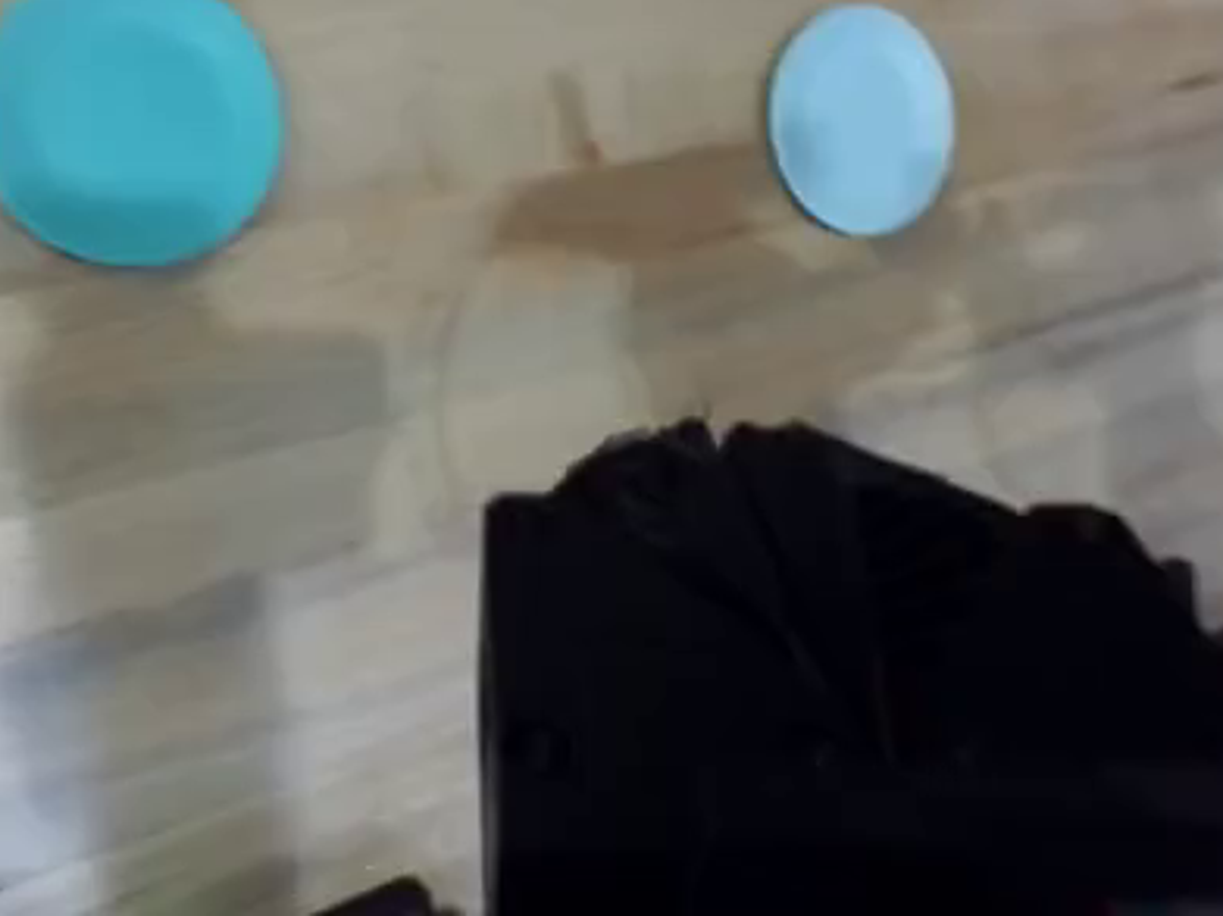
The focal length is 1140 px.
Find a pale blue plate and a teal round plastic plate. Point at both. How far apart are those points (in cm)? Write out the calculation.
Pale blue plate: at (858, 107), depth ≈ 56.9 cm
Teal round plastic plate: at (129, 104), depth ≈ 43.3 cm
Offset across the image ≈ 32.6 cm
Depth offset = 56.9 - 43.3 = 13.6 cm
Total distance = sqrt(offset across the image^2 + depth offset^2) = sqrt(32.6^2 + 13.6^2) = 35.3 cm
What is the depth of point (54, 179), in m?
0.42
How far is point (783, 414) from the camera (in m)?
0.56
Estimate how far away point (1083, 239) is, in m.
0.64
